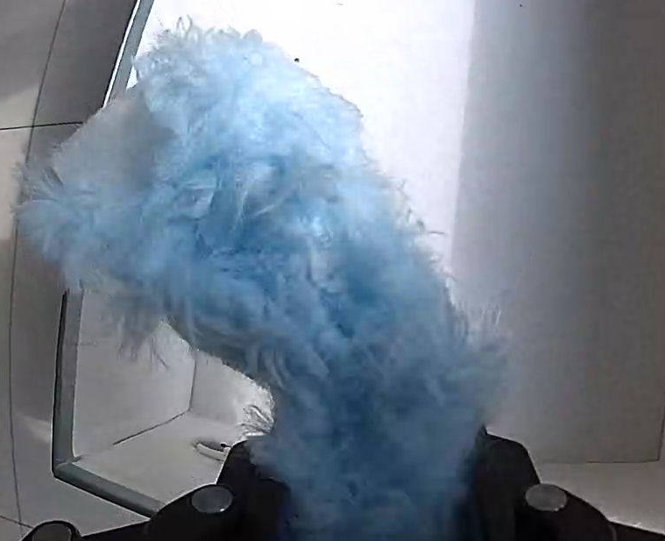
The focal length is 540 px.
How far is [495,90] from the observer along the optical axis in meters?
0.213

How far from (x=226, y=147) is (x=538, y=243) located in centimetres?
15.2

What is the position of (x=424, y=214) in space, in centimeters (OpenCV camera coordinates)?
(3.6, -2.2, 21.1)

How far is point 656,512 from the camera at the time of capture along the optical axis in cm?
13.3

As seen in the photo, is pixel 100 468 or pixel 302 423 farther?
pixel 100 468

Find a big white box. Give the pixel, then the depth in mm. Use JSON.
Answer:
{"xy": [565, 32], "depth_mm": 211}

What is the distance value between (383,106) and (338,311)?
14.6 cm

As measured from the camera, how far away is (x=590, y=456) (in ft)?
0.637

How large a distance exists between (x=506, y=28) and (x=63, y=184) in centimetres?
19.9

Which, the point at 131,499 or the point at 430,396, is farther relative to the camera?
the point at 131,499

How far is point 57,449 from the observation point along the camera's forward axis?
119 mm

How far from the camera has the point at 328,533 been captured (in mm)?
81

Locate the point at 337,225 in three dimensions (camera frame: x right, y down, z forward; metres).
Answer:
(0.001, -0.008, 0.093)

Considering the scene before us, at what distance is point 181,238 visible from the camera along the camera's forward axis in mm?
92

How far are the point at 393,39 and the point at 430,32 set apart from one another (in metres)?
0.017

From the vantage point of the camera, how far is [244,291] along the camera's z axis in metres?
0.091

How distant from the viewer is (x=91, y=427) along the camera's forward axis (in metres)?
0.130

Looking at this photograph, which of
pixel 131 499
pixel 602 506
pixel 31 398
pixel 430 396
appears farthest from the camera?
pixel 31 398
